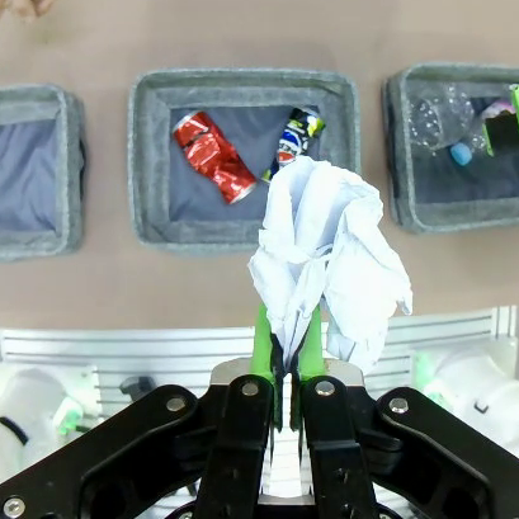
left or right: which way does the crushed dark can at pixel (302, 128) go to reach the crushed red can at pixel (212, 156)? left
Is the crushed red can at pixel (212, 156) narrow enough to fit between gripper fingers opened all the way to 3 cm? nope
